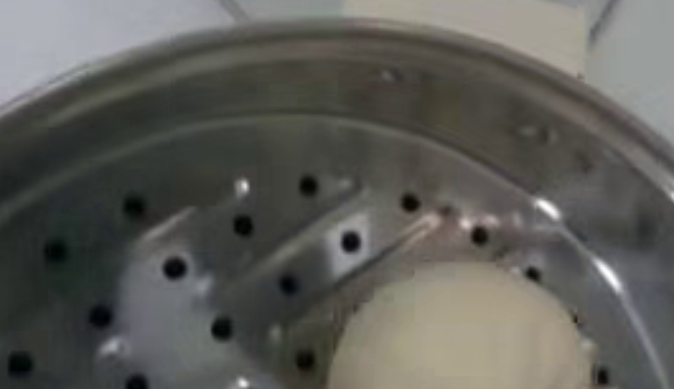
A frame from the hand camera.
- Give me the range from the camera to the spot at (87,133).
a: 222 millimetres
b: 131 millimetres
c: 46 millimetres
d: 77 millimetres
- a
- Give me the range from the camera to the spot at (329,235).
a: 558 millimetres
b: 278 millimetres
- b
- Give me the range from the camera to the spot at (632,171).
a: 469 millimetres
b: 236 millimetres
- b
- Give me the range from the camera to the spot at (535,204).
a: 284 millimetres
b: 156 millimetres
c: 85 millimetres
- a
- Give me the range from the camera to the spot at (443,75).
a: 36 millimetres
b: 126 millimetres
c: 67 millimetres
d: 234 millimetres
- d
- Give me the range from the camera to the spot at (250,273).
a: 571 millimetres
b: 392 millimetres
c: 269 millimetres
- c
